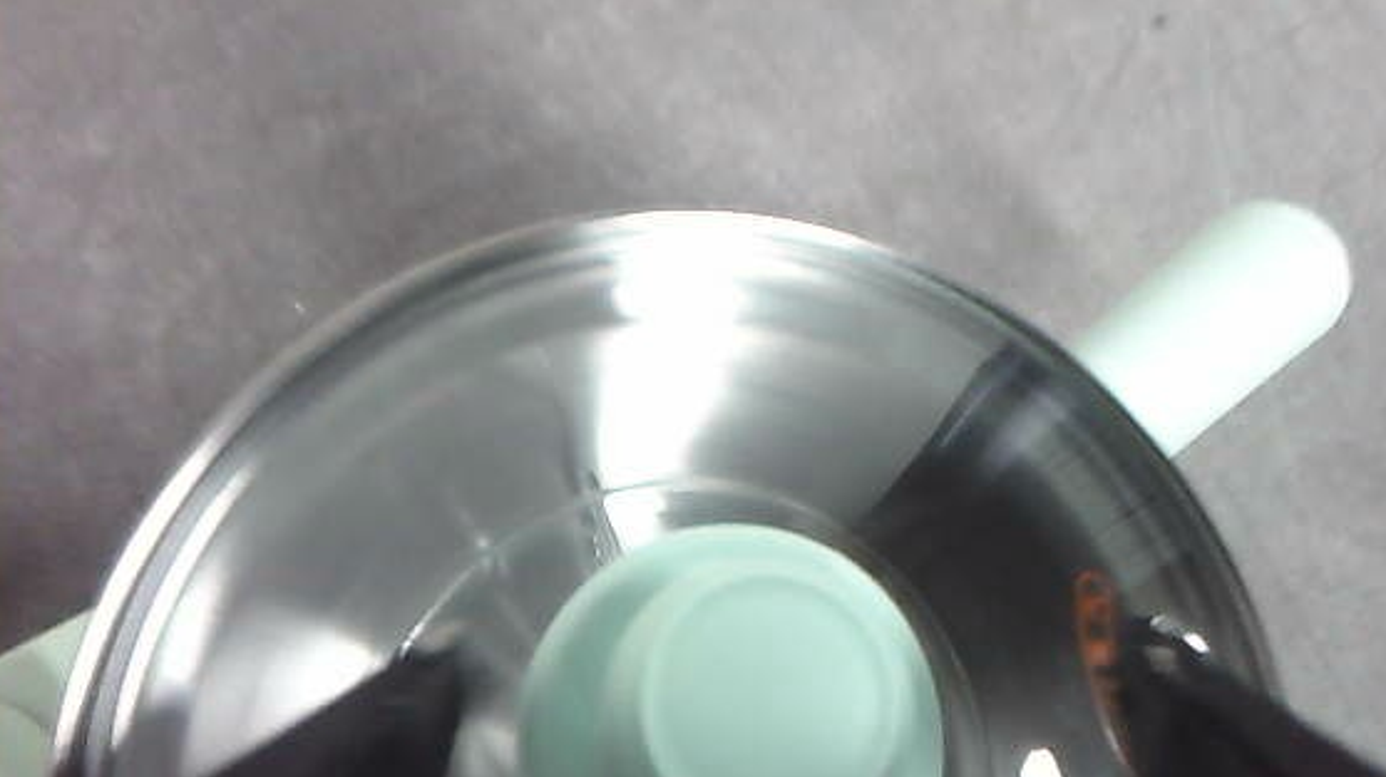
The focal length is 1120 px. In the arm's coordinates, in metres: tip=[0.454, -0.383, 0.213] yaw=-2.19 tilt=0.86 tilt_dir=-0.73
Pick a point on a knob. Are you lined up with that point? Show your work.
Knob: at (729, 741)
Where the gripper would land if lowered vertically: (800, 659)
Gap right in the picture: about -0.008 m
Gap up in the picture: about -0.012 m
Picture right, in the arm's axes = (cos(yaw), sin(yaw)) = (cos(-2.19), sin(-2.19)) = (-0.580, -0.814)
Picture up, in the arm's axes = (-sin(yaw), cos(yaw)) = (0.814, -0.580)
Move = gap right * picture right + gap up * picture up = -0.008 * (-0.580, -0.814) + (-0.012) * (0.814, -0.580) = (-0.005, 0.013) m
Goal = tip + move = (0.454, -0.383) + (-0.005, 0.013) = (0.449, -0.370) m
Length of the move = sqrt((-0.005)^2 + 0.013^2) = 0.014 m
Lined up (within 0.02 m)? 0.014 < 0.02, so yes
